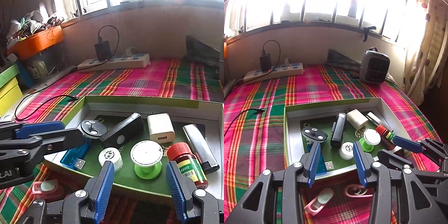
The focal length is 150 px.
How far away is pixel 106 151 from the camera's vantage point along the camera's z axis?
0.585ft

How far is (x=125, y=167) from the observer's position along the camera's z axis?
0.574ft

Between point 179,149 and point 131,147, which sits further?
point 131,147

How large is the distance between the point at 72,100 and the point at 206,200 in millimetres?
347

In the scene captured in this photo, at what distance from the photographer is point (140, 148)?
0.502 ft

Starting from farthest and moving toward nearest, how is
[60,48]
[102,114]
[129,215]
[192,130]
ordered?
1. [60,48]
2. [102,114]
3. [192,130]
4. [129,215]

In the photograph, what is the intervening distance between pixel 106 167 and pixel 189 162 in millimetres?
81

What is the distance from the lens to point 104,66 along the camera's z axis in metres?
0.488

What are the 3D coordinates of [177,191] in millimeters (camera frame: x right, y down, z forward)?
(38, 47, 73)

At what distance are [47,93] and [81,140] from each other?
1.264ft

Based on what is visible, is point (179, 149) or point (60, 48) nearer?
point (179, 149)

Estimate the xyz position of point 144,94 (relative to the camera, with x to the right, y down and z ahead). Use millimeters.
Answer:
(66, -37, 303)

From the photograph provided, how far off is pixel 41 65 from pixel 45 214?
0.621 m

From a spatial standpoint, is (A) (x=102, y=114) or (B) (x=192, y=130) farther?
(A) (x=102, y=114)

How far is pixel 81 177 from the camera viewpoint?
14.9 cm

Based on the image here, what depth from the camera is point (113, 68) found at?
0.477 m

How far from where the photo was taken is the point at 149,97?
22.4 cm

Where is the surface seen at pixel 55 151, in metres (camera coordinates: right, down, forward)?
(-0.049, 0.032, 0.115)

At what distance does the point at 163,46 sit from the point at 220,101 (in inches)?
12.42

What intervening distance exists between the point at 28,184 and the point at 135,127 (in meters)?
0.195

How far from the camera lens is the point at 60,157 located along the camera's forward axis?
0.215 m

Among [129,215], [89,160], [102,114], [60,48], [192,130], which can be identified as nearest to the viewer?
[129,215]

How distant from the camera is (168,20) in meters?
0.401
